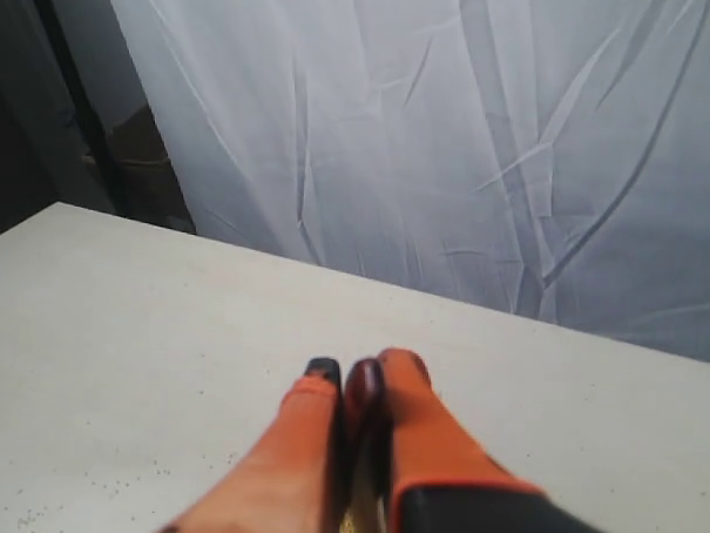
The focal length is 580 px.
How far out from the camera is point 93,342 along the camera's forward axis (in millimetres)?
463

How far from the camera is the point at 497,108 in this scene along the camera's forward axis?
0.466m

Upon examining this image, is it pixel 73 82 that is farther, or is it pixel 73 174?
pixel 73 174

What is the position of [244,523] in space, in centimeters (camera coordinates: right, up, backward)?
(-1.2, -2.8, -6.6)

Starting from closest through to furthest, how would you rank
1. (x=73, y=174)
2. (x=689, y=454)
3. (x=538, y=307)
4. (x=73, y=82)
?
(x=689, y=454), (x=538, y=307), (x=73, y=82), (x=73, y=174)

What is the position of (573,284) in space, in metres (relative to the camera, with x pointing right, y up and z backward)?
(0.197, -0.016, -0.526)

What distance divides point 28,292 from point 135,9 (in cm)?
30.1

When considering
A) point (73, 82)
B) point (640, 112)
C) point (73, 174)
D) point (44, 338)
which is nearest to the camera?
point (640, 112)

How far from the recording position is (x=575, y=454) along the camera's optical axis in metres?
0.316

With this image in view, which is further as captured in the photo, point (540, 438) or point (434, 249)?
point (434, 249)

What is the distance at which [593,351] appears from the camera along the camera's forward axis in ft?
1.219

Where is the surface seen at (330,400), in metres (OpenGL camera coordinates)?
(-0.004, -0.022, -0.097)

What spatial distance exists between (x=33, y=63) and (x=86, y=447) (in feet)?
3.833

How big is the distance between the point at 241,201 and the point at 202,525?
65.1 centimetres

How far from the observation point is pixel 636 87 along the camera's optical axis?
397mm

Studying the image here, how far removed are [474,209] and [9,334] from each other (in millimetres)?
418

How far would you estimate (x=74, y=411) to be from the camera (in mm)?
403

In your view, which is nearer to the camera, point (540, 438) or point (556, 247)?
point (540, 438)

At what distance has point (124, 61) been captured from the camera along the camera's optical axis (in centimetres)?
64.1

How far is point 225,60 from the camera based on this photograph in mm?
580

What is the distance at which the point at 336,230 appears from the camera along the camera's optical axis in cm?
65.5

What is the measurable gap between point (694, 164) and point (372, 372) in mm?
391

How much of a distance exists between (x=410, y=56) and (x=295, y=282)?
212 millimetres
